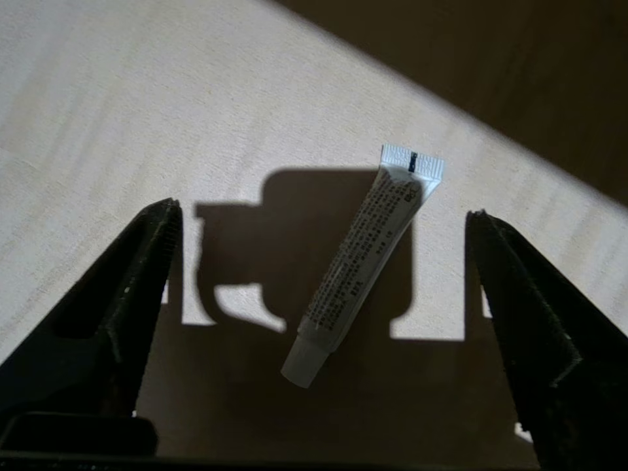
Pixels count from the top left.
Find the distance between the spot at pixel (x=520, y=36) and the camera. Approximately 118 millimeters
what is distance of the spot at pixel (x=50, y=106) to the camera Approximately 113 millimeters
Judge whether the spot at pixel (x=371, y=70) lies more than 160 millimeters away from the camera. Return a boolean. False
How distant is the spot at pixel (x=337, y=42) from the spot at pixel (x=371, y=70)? Approximately 12 millimeters
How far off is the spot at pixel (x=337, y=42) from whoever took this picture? Approximately 116 millimeters
